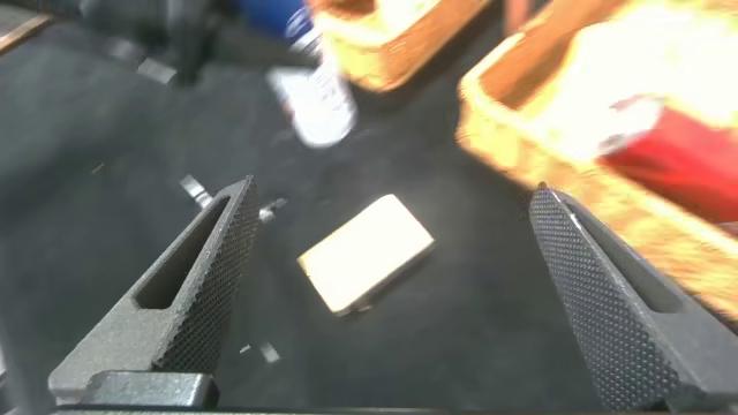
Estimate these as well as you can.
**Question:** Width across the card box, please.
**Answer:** Looks like 6.3 centimetres.

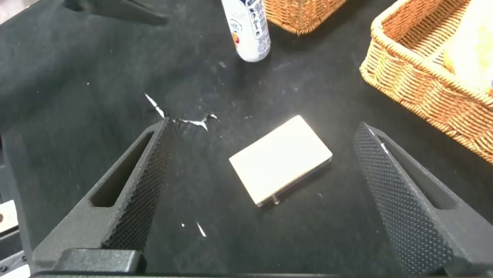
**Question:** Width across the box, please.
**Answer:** Looks like 6.4 centimetres.

